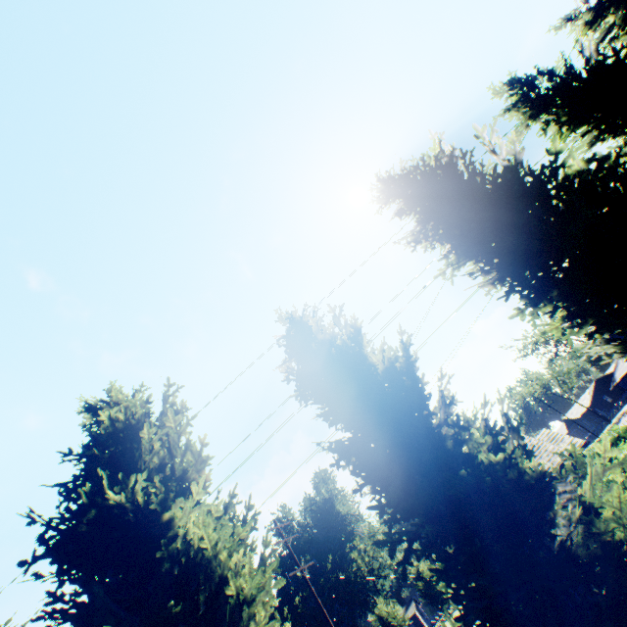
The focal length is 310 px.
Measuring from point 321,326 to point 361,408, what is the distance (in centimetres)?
227

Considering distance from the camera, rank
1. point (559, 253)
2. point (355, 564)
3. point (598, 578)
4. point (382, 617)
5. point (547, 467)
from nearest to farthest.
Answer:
point (598, 578) < point (559, 253) < point (547, 467) < point (382, 617) < point (355, 564)

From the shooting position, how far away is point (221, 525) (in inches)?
256

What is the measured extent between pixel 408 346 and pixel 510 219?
146 inches

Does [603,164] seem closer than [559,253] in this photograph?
Yes

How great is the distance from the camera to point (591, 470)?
4.61 metres

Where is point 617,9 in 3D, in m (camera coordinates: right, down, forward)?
(10.51, -10.51, 10.83)

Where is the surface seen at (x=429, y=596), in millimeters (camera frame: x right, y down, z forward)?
(14350, 34936, 38750)

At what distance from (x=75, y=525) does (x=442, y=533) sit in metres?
6.21

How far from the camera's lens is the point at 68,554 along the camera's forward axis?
18.6ft

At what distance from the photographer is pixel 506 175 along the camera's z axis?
7.38 meters

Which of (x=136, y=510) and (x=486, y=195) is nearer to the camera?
(x=136, y=510)

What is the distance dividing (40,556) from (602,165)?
1255 cm

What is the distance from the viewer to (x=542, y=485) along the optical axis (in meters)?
4.21

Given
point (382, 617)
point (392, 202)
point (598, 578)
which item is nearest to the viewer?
point (598, 578)

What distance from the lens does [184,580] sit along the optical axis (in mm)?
5379

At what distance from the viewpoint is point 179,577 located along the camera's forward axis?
216 inches

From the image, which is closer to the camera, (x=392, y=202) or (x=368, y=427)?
(x=368, y=427)

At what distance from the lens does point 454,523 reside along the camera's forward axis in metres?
4.36

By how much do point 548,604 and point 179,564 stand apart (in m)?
5.57

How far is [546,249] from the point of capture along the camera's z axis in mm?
6703

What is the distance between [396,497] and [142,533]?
16.5ft

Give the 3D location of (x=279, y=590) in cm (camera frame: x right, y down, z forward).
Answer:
(-697, 5705, 6462)
